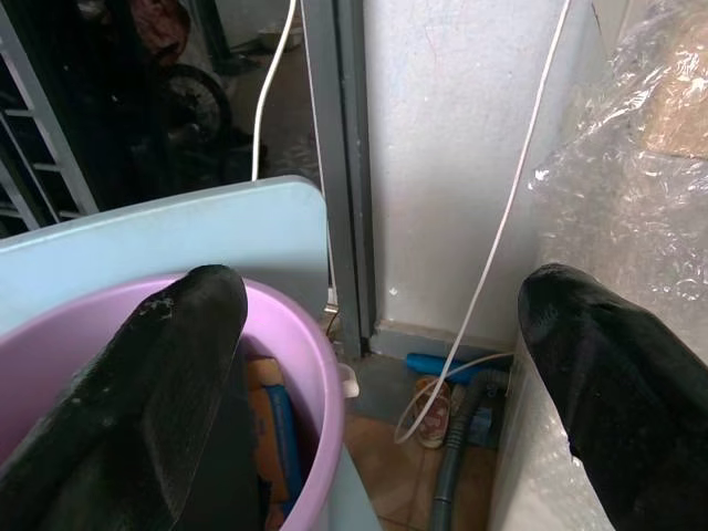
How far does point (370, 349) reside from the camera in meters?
1.12

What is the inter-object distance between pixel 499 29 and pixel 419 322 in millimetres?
632

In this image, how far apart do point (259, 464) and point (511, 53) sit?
66.1 cm

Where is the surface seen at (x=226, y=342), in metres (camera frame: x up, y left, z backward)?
(-0.015, 0.027, -0.093)

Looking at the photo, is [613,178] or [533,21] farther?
[533,21]

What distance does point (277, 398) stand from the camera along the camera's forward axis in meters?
0.45

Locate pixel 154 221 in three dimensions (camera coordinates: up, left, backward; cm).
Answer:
(4.5, 19.7, -44.1)

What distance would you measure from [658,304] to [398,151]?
665mm

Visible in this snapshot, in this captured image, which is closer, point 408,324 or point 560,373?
point 560,373

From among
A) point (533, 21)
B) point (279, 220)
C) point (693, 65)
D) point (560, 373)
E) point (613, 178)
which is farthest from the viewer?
point (533, 21)

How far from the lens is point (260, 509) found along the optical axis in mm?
350

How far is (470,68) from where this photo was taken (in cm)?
71.3

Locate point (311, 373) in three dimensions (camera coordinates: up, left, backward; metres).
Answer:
(-0.090, 0.037, -0.385)

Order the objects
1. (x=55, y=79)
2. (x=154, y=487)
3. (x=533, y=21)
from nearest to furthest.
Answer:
(x=154, y=487) < (x=533, y=21) < (x=55, y=79)

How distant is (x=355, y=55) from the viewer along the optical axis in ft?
2.36

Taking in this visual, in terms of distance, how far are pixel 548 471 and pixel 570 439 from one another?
29.4 centimetres

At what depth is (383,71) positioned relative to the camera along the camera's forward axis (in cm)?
75.9

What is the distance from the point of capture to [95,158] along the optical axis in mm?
1129

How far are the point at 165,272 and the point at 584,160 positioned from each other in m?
0.40

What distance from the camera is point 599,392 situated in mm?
73

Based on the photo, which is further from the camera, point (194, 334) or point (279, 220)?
point (279, 220)

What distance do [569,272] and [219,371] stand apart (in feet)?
0.25

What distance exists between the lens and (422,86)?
0.75 metres
